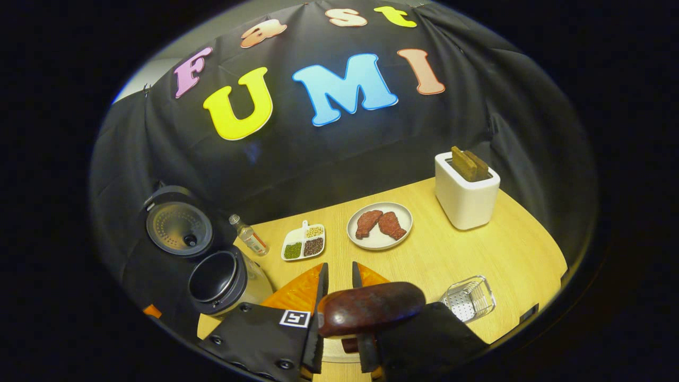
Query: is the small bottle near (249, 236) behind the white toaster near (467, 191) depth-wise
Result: yes
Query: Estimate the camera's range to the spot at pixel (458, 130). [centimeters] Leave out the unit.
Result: 65
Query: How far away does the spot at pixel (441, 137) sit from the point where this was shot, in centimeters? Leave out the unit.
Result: 67
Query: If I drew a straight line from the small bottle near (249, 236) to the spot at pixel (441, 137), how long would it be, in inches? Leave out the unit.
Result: 37
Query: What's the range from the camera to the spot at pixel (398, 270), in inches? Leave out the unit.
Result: 14
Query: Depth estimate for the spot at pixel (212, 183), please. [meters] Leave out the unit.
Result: 0.66
